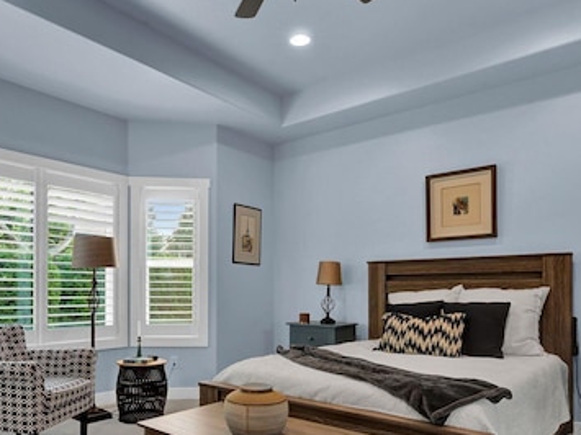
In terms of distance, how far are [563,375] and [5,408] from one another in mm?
3738

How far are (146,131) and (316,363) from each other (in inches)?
128

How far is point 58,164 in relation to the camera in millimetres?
4360

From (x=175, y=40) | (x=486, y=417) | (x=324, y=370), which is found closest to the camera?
(x=486, y=417)

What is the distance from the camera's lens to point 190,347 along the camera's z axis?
4785mm

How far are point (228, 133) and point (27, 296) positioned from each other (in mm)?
2581

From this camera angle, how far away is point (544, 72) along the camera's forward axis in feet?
13.4

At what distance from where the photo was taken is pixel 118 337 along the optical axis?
461cm

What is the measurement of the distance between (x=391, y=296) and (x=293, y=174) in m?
1.94

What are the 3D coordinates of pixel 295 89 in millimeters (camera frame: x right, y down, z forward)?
(33, -1283, 5062)

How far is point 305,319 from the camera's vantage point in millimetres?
4945

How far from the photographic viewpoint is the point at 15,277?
3.97m

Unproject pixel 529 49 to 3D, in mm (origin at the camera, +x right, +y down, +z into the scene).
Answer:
(1733, -1204, 3771)

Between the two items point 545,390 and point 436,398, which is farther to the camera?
point 545,390

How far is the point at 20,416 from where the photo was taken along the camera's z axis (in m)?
2.81

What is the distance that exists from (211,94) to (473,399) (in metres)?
3.28

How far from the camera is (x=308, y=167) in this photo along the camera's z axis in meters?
5.51

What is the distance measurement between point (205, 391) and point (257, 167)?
316cm

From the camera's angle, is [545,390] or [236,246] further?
[236,246]

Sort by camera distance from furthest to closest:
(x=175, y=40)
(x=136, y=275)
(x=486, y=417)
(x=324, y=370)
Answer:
(x=136, y=275), (x=175, y=40), (x=324, y=370), (x=486, y=417)

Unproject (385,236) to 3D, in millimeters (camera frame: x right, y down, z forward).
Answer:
(926, 206, 4832)

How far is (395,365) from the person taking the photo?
9.75ft

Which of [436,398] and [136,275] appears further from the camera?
[136,275]
